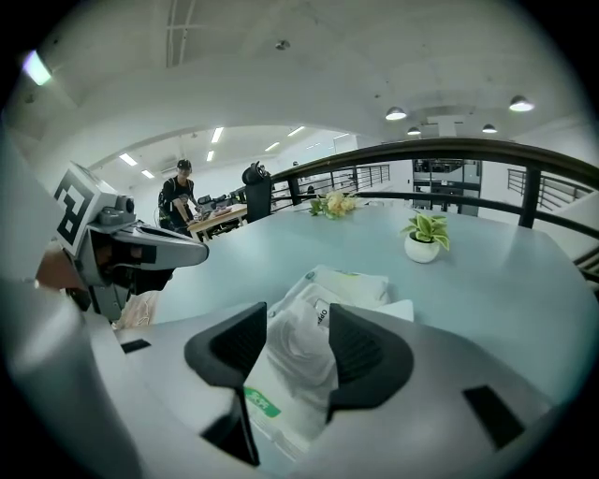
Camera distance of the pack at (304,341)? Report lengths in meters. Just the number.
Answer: 0.10
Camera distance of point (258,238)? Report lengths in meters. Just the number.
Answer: 0.49
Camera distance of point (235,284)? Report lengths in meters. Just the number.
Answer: 0.26
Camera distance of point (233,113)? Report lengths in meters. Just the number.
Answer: 1.77
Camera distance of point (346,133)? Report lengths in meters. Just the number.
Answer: 3.64
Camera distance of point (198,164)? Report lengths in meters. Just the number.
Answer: 4.46
